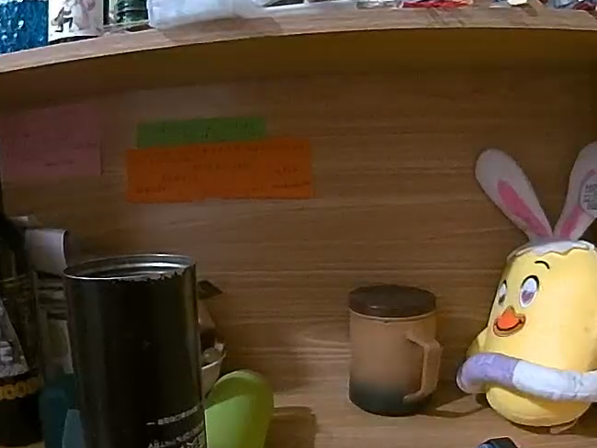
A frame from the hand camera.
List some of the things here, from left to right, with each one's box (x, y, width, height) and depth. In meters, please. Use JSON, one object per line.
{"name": "orange sticky note", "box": [126, 137, 187, 66], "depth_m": 0.604}
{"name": "brown mug", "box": [349, 285, 93, 131], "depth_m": 0.522}

